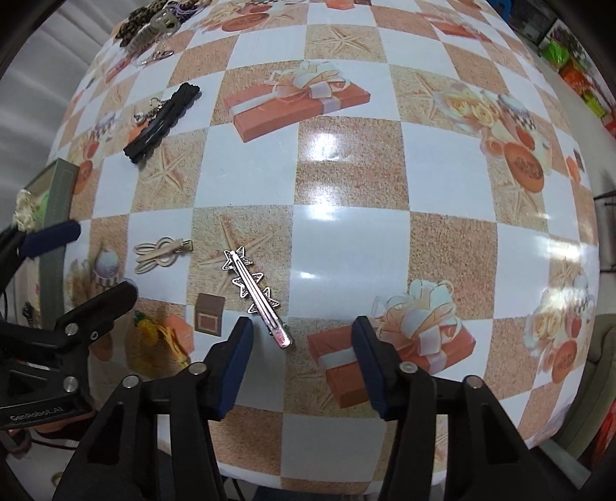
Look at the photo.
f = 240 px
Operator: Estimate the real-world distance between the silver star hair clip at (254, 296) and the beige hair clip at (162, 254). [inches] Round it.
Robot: I get 3 in.
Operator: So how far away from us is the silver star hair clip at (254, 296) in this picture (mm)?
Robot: About 130 mm.
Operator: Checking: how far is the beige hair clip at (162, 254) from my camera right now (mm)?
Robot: The beige hair clip at (162, 254) sits about 143 mm away.
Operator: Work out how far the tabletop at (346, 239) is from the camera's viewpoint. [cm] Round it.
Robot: 13 cm, roughly.
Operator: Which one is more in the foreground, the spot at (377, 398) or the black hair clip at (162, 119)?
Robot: The spot at (377, 398) is nearer the lens.
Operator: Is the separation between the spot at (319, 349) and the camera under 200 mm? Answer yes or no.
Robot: Yes.
